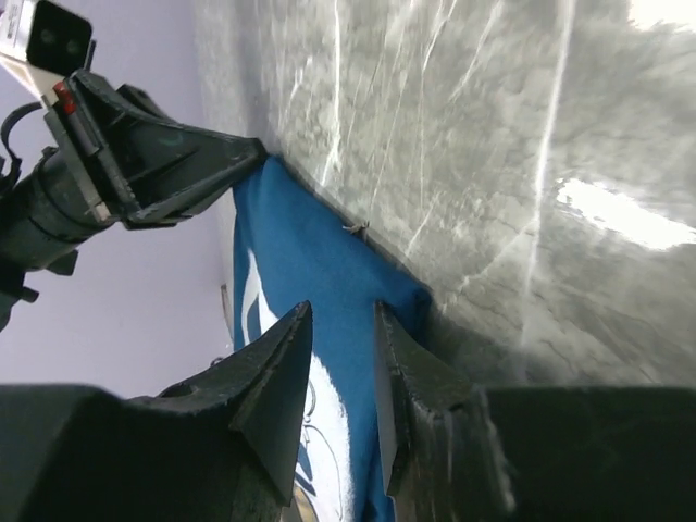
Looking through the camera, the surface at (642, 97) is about 6.7cm away.
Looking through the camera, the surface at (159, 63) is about 58.3cm away.
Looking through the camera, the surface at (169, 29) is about 56.9cm away.
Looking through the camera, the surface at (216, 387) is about 7.6cm away.
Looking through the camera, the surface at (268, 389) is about 7.9cm away.
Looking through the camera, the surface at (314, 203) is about 21.1cm away.
